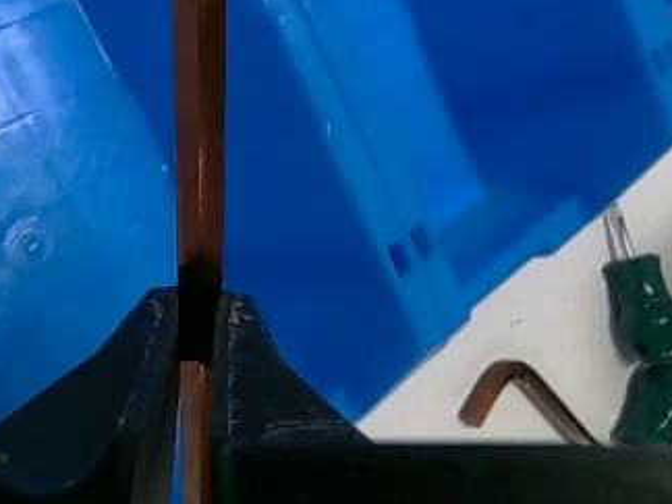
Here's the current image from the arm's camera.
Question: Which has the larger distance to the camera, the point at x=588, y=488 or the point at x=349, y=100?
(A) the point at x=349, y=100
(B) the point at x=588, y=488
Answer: A

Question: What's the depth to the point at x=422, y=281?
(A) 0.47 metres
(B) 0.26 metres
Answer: B

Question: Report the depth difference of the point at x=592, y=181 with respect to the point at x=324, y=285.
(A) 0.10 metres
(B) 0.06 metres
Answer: A

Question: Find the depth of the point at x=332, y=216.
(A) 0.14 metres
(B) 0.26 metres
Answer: B

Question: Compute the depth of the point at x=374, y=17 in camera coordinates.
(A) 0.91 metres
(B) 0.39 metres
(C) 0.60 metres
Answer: B

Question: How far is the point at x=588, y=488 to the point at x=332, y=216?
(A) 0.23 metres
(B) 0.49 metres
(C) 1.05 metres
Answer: A

